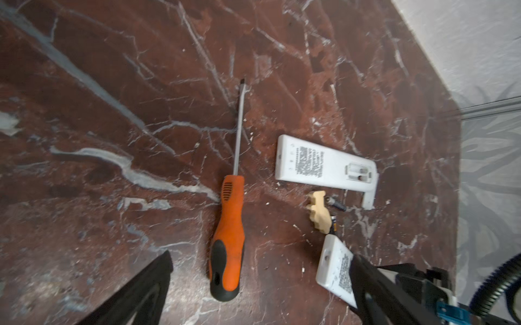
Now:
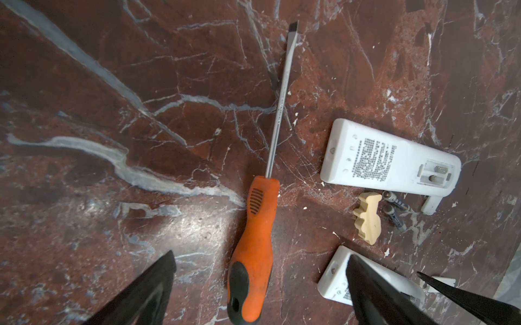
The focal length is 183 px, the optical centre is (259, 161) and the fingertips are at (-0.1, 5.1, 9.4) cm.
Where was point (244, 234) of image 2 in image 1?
[220, 221]
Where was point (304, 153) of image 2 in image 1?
[261, 160]
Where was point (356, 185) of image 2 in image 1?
[301, 181]
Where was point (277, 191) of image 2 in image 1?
[242, 182]
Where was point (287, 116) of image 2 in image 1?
[245, 135]
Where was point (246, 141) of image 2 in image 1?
[218, 151]
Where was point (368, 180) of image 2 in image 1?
[309, 176]
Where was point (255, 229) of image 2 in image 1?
[228, 212]
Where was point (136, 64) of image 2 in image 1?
[142, 102]
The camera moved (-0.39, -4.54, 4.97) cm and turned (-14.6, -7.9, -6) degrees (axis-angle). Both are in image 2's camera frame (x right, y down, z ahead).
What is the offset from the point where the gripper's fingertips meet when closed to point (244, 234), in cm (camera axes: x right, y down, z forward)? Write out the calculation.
Match in image 1: (220, 221)
Lens distortion: small
Corrected for the turn = (220, 221) rotated by (14.6, 7.9, 6) degrees = (244, 169)
Disparity in y = 169 - 234 = -65 px
Pixels from centre = 169 - 161 = 8 px
Depth = (focal length · move down - pixels from centre · move ahead) / disparity = (183 · (-4.54) - 8 · 4.97) / (-65) = (-830.82 - 39.76) / (-65) = -870.58 / (-65) = 13.4 cm
Right of the camera ≈ -1.1 cm
Down from the camera ≈ 5.0 cm
Offset = (right, down, depth) - fingertips = (-1.1, 5.0, 13.4) - (-0.1, 5.1, 9.4) = (-1.0, -0.1, 4.0) cm
Would closing now pinch that exact spot? no
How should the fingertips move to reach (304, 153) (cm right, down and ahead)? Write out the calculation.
Match in image 1: (261, 160)
Lens distortion: small
Corrected for the turn = (261, 160) rotated by (14.6, 7.9, 6) degrees = (290, 114)
Disparity in y = 114 - 153 = -39 px
Pixels from centre = 114 - 161 = -47 px
Depth = (focal length · move down - pixels from centre · move ahead) / disparity = (183 · (-4.54) - (-47) · 4.97) / (-39) = (-830.82 - (-233.59)) / (-39) = -597.23 / (-39) = 15.3 cm
Right of the camera = (x - centre x) · depth / focal length = (304 - 259) · 15.3 / 183 = 3.8 cm
Down from the camera = (y - centre y) · depth / focal length = (153 - 161) · 15.3 / 183 = -0.7 cm
Offset = (right, down, depth) - fingertips = (3.8, -0.7, 15.3) - (-0.1, 5.1, 9.4) = (3.9, -5.8, 5.9) cm
Would closing now pinch that exact spot? no
